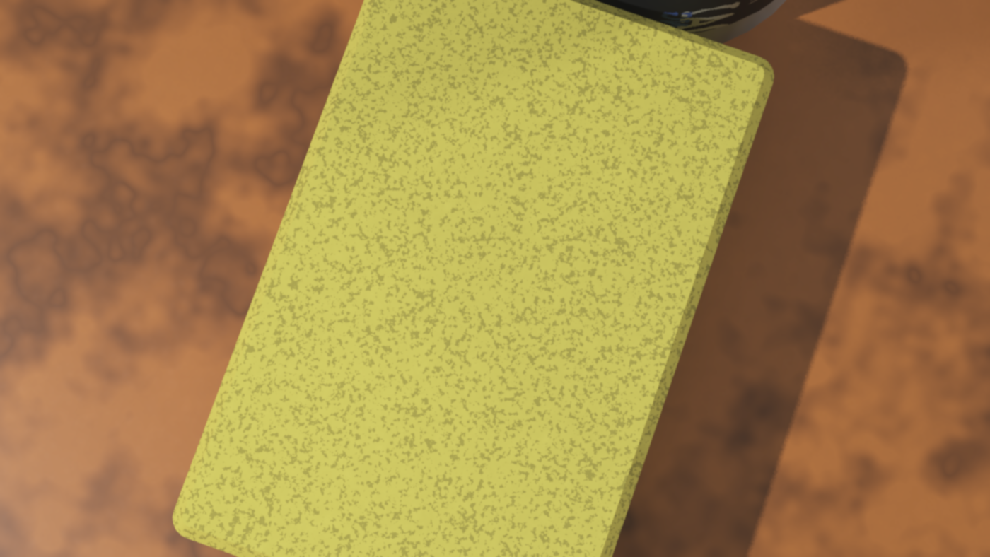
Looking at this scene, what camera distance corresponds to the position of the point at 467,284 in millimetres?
318

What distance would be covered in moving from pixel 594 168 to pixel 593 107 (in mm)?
11

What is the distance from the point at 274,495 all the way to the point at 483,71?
0.268 ft

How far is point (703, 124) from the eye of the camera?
322 mm

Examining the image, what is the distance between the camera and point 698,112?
1.057 ft

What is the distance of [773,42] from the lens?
36.4 cm

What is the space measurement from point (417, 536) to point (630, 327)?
0.051 metres

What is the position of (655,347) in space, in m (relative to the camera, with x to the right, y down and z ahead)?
(0.027, 0.012, 0.317)

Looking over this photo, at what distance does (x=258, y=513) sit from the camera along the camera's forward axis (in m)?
0.313

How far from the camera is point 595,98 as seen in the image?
322mm

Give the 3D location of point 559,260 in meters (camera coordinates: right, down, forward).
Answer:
(0.011, -0.003, 0.319)

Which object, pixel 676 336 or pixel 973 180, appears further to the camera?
pixel 973 180

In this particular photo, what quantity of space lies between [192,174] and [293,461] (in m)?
0.073

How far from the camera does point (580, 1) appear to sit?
325 mm

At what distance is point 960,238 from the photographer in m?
0.359

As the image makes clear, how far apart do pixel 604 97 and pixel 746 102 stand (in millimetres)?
25

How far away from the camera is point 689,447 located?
353 millimetres

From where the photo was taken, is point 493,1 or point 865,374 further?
point 865,374

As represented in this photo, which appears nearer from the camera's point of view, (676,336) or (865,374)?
(676,336)

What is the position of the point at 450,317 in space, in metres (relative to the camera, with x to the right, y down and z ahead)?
(-0.008, 0.007, 0.317)

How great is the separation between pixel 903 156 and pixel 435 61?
99 mm
